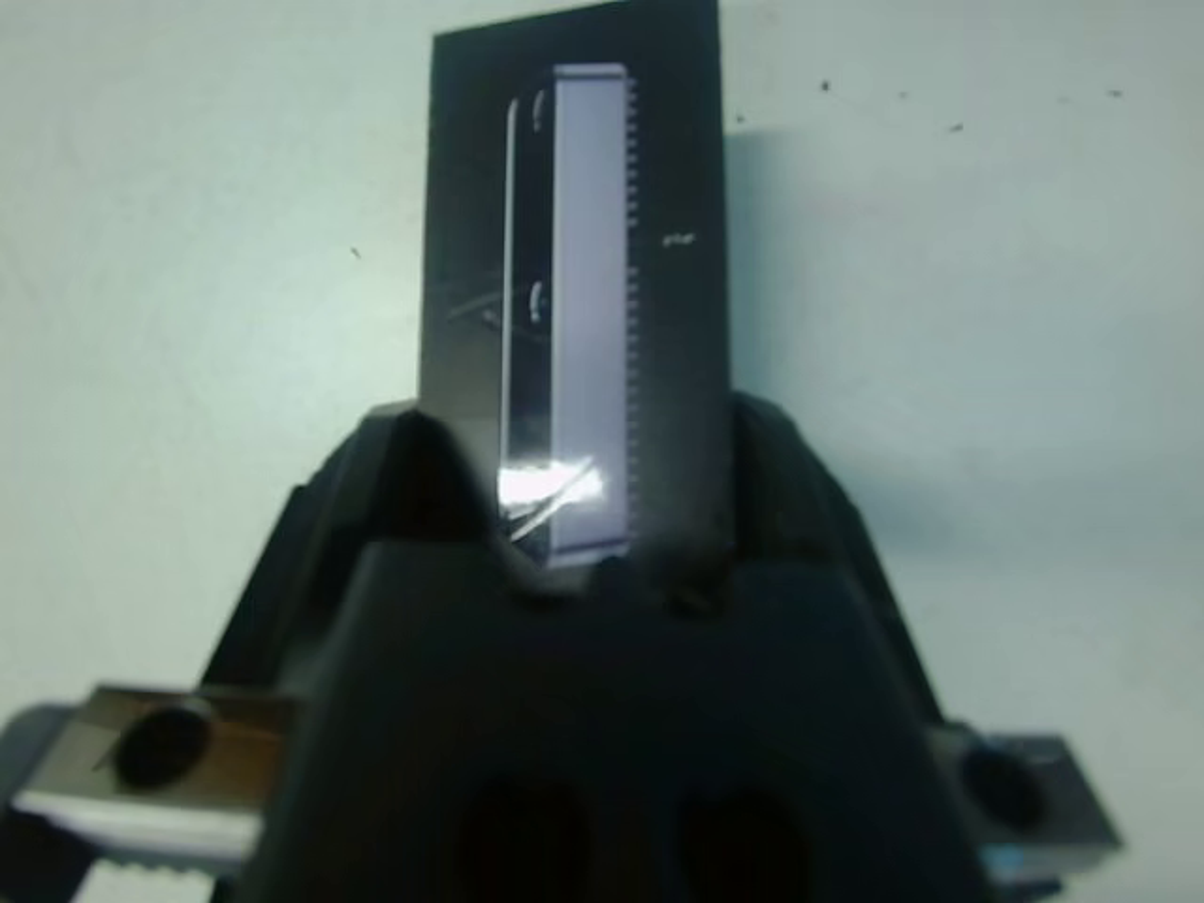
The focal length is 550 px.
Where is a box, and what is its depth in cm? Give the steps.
Position in the image: (574, 300)
Endpoints: (424, 294), (725, 290)
Apparent span = sqrt((725 - 424)**2 + (294 - 290)**2) = 301 px
Physical span ~ 5.5 cm
Distance = focal length * physical span / apparent span = 550 * 5.5 / 301 = 10.0 cm
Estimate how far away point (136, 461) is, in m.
0.174
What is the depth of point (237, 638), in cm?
6.7
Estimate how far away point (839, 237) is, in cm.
13.3
